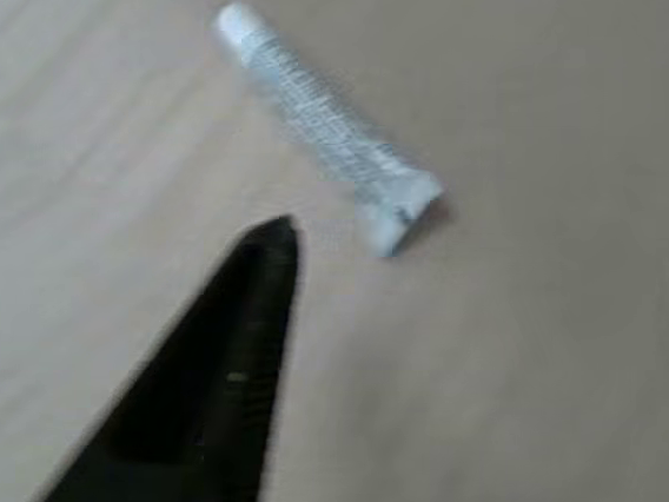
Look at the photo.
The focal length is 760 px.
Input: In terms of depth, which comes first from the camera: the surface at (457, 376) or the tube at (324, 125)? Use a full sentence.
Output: Weighing the surface at (457, 376) against the tube at (324, 125) for camera distance, the nearer is the surface at (457, 376).
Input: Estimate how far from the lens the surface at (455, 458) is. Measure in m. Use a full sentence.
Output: From where the picture was taken, the surface at (455, 458) is about 0.165 m away.
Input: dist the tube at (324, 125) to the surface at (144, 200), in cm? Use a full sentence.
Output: The estimated distance from the surface at (144, 200) to the tube at (324, 125) is 5.2 cm.
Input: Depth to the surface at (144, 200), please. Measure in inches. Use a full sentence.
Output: Along the camera's viewing axis, the surface at (144, 200) is 8.2 in out.
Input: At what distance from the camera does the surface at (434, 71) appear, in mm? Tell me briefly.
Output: The depth of the surface at (434, 71) is 205 mm.
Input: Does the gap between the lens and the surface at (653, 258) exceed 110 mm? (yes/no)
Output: Yes
